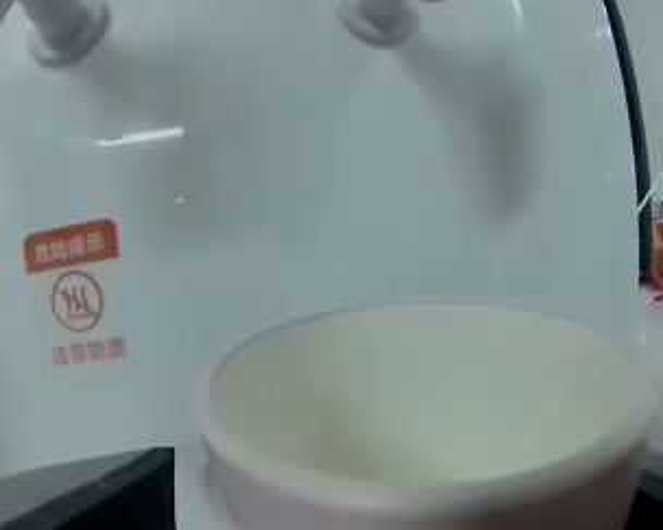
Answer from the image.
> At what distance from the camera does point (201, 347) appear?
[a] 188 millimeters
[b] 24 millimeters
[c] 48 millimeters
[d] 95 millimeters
d
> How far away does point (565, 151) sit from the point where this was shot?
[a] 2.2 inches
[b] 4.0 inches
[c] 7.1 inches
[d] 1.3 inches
b
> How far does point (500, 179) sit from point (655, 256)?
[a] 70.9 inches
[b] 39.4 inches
b
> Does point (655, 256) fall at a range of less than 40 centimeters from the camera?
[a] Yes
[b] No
b
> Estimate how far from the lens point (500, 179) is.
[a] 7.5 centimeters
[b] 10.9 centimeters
b
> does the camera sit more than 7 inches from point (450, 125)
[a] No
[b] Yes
a
